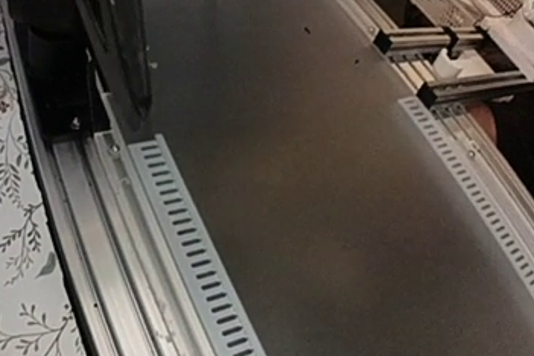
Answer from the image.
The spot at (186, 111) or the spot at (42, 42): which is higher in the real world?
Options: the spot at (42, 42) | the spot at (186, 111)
the spot at (42, 42)

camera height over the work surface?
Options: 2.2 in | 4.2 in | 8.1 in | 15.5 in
15.5 in

